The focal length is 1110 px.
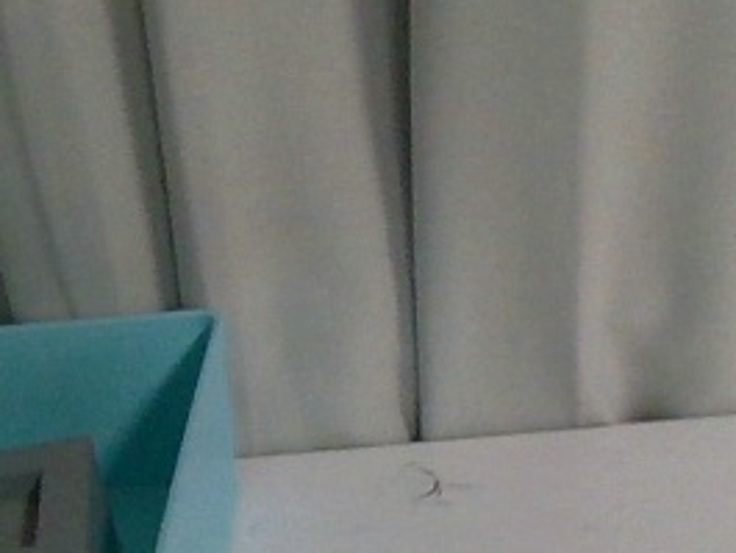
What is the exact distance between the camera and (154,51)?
18.71 inches

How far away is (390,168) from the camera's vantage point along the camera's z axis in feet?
1.726

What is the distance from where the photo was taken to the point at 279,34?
1.584 ft

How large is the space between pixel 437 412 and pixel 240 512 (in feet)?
0.389

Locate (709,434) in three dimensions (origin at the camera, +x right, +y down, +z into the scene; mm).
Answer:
(186, 87, 600)

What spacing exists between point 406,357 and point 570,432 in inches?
4.11

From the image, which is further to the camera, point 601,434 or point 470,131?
point 601,434

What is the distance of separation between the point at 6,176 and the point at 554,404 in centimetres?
30.3

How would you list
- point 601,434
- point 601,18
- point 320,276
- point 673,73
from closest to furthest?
point 601,18, point 673,73, point 320,276, point 601,434

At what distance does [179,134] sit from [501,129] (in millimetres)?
142

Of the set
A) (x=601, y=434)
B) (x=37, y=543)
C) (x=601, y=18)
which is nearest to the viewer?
(x=37, y=543)

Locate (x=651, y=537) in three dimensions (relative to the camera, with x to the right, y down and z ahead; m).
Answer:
(0.138, 0.127, 0.531)

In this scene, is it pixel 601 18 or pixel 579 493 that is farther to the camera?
pixel 579 493

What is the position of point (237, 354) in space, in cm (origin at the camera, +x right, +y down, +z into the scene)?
(-6.6, 4.0, 56.0)

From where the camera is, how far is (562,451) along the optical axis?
59.5 cm

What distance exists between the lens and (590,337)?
1.883 ft

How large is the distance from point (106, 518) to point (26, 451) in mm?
47

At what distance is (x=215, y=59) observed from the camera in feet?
1.567

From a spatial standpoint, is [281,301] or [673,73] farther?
[281,301]

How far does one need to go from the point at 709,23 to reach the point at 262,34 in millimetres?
196

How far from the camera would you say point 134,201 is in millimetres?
516

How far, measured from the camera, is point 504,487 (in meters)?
0.573

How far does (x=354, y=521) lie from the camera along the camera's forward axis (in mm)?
559
